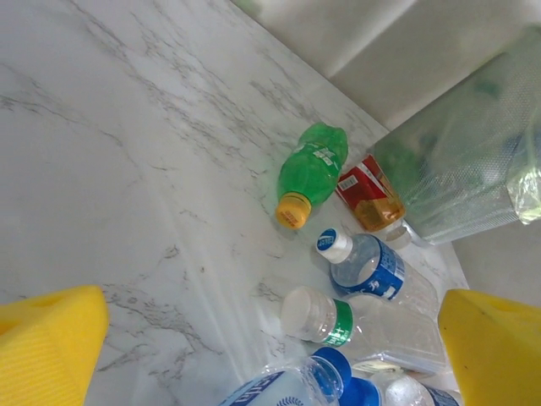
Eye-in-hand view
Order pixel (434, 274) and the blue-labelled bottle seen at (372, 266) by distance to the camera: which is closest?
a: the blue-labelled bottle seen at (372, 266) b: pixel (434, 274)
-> a: the blue-labelled bottle seen at (372, 266)
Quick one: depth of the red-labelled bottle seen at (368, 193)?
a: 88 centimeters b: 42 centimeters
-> b: 42 centimeters
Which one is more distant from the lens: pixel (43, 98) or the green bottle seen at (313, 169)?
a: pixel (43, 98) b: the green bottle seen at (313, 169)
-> b: the green bottle seen at (313, 169)
